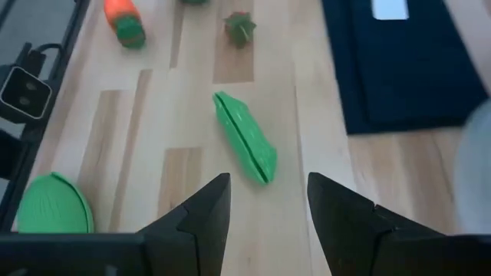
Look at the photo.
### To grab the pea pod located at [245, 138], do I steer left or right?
Left.

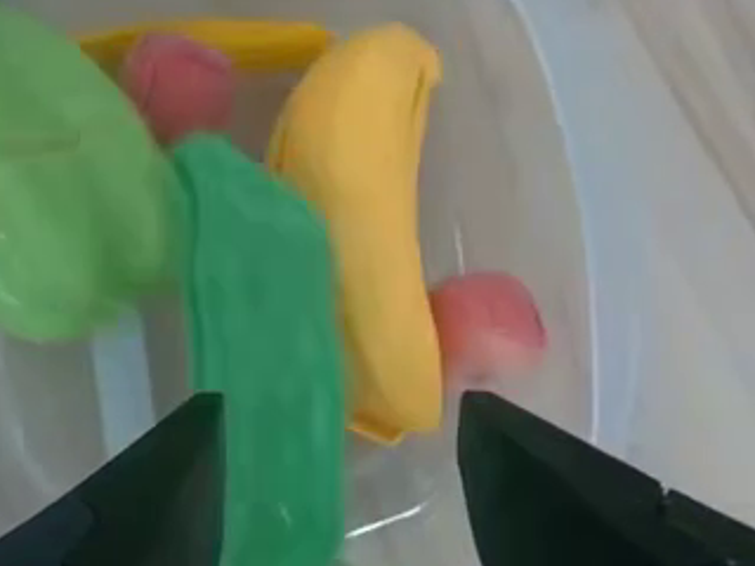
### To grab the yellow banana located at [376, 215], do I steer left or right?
Right.

